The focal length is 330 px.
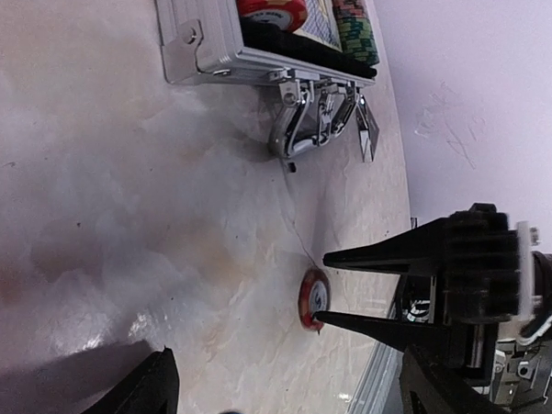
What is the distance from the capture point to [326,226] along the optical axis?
0.23m

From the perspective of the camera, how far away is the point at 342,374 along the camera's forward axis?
0.802 ft

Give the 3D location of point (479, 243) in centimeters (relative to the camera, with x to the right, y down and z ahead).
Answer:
(6.3, 1.1, 8.6)

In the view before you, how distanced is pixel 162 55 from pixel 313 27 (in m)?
0.10

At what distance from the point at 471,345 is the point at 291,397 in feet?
0.35

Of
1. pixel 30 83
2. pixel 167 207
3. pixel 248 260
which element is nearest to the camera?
pixel 30 83

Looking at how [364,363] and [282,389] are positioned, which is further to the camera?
[364,363]

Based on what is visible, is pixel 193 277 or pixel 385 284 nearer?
pixel 193 277

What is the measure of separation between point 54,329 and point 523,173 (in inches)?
30.34

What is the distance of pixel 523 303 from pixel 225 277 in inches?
4.45

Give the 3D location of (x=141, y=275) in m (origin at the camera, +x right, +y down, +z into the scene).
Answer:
(-0.042, 0.022, 0.095)

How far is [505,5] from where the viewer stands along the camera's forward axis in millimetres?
453

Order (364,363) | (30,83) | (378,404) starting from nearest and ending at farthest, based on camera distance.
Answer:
1. (30,83)
2. (364,363)
3. (378,404)

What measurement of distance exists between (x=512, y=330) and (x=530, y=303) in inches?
2.13

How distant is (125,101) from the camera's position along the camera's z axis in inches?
3.61

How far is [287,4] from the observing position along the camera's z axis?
101 millimetres

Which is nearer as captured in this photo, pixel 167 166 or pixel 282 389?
pixel 167 166

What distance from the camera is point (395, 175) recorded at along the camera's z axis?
493 millimetres

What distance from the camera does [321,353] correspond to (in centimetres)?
20.8

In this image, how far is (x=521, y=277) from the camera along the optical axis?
0.09m

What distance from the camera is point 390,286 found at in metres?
0.42

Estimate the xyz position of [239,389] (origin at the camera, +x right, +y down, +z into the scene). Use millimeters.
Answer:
(-17, 83, 131)

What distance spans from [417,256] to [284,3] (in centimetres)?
14.2
